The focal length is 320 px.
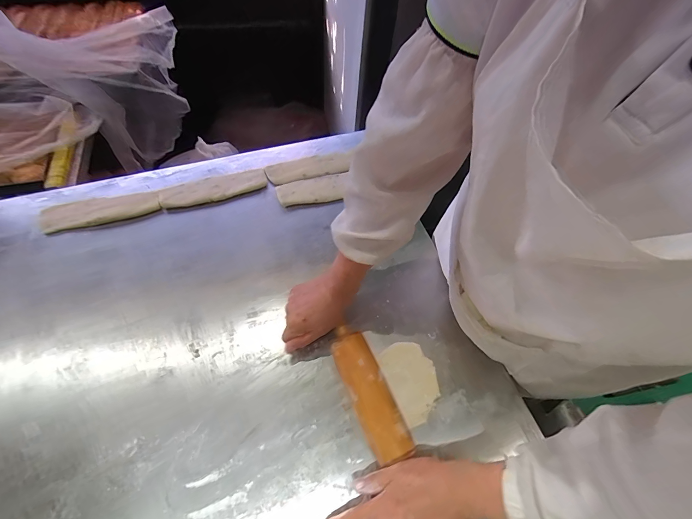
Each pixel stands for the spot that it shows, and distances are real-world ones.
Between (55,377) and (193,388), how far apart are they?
0.204 m

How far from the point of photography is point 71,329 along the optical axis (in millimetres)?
502

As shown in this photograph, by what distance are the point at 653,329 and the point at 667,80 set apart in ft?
0.476

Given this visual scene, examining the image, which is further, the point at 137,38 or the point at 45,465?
the point at 137,38

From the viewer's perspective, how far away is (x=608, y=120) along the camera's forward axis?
0.182 metres

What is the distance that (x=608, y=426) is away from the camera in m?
0.280

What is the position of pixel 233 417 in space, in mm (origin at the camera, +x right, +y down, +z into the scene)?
(-159, 223, 455)

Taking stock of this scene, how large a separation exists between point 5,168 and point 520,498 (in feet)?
3.406

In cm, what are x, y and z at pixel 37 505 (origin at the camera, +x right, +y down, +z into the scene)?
(-37.7, 30.1, 39.4)

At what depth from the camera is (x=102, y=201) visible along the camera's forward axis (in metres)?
0.621

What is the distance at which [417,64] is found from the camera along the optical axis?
0.277 meters

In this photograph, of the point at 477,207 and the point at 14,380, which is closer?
the point at 477,207

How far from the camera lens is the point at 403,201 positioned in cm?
37.0

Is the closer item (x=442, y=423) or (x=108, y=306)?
(x=442, y=423)

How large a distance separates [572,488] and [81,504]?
54.4cm

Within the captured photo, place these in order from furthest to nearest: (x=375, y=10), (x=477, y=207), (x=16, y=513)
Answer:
1. (x=375, y=10)
2. (x=16, y=513)
3. (x=477, y=207)

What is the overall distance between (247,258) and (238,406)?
251 mm

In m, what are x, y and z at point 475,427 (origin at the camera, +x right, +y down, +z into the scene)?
(0.185, 0.240, 0.463)

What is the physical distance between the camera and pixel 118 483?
0.410m

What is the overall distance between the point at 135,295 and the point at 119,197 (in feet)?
0.731

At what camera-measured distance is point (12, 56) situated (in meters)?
0.722

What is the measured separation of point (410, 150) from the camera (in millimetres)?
315

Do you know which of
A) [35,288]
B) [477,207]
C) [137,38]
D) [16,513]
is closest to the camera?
[477,207]
